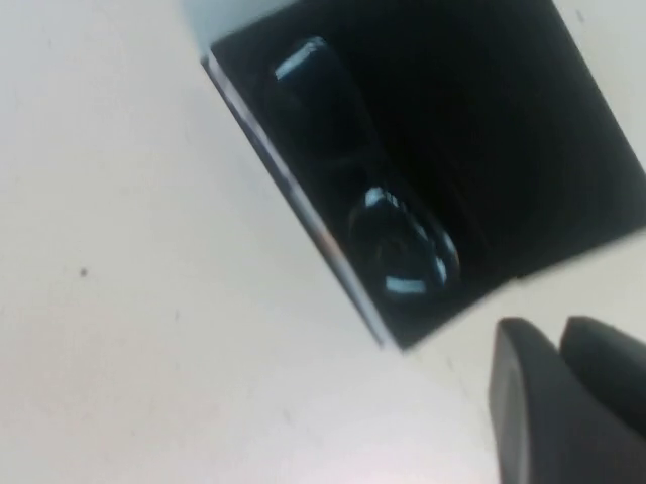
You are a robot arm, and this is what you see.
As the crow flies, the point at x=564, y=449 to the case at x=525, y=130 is 22 centimeters.
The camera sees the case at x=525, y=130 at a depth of 27 centimeters.
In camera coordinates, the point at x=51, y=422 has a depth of 29 centimeters.
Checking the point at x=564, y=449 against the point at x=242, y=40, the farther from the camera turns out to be the point at x=242, y=40.
